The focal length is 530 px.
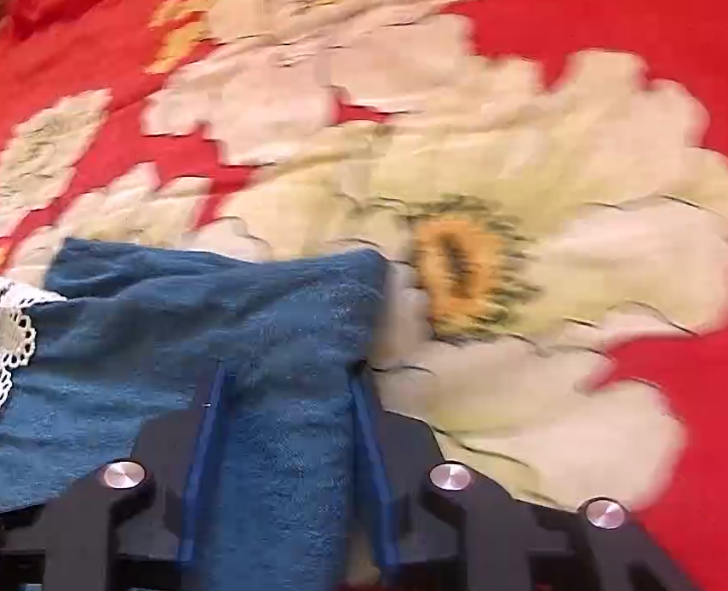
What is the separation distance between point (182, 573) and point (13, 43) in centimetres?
56.5

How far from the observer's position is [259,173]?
174mm

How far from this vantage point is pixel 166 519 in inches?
2.82

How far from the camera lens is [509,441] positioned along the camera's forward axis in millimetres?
105

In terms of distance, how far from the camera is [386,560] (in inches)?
2.75

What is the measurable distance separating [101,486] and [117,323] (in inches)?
2.78

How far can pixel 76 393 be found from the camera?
5.14 inches

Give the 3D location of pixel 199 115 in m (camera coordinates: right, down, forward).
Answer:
(-0.069, -0.077, 0.205)

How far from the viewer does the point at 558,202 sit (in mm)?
127

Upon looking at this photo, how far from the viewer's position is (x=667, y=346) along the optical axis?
3.97 inches

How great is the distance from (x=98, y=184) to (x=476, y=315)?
0.607 ft

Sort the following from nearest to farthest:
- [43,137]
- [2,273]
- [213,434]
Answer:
[213,434] → [2,273] → [43,137]

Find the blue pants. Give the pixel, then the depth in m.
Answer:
(205, 336), 0.126 m

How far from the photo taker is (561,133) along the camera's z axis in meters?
0.14

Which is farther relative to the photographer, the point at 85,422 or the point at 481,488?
the point at 85,422

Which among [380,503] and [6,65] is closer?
[380,503]

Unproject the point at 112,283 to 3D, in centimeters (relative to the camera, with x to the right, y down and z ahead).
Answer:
(-7.7, -0.3, 14.7)
